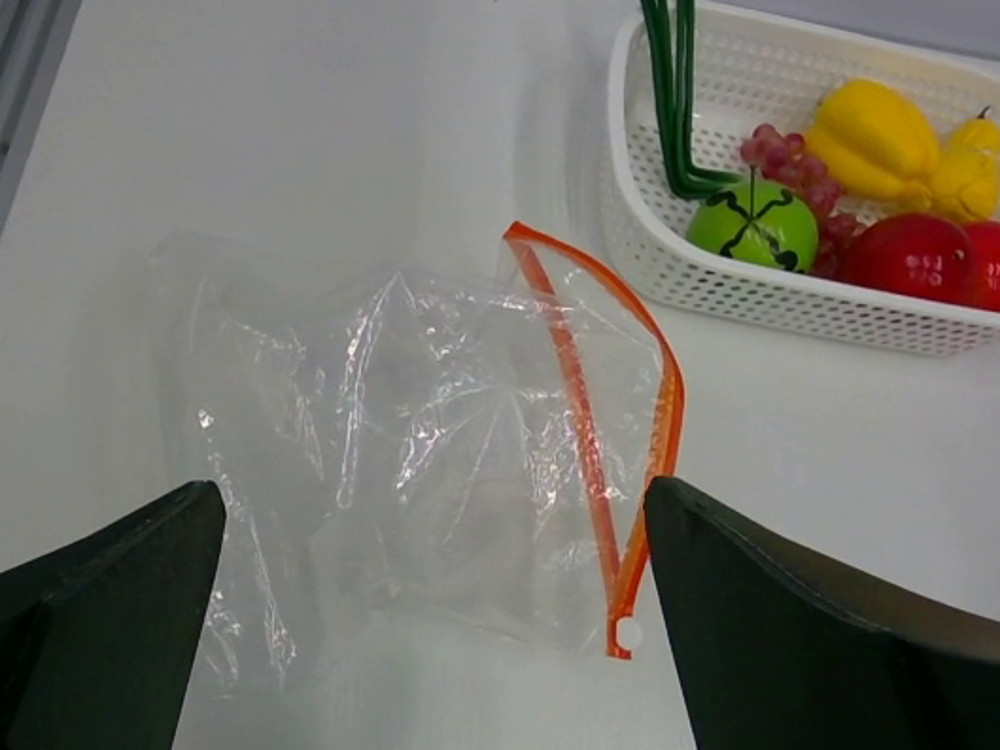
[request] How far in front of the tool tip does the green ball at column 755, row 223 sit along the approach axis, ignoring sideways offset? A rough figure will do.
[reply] The green ball at column 755, row 223: 308 mm.
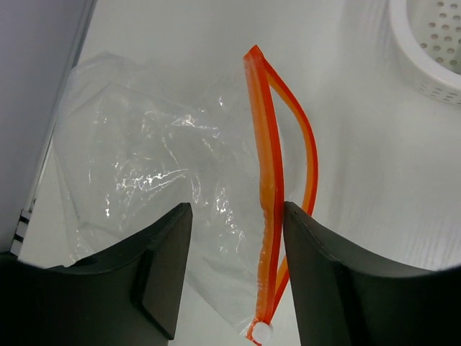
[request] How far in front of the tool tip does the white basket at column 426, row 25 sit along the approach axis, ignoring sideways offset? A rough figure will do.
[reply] The white basket at column 426, row 25: 207 mm.
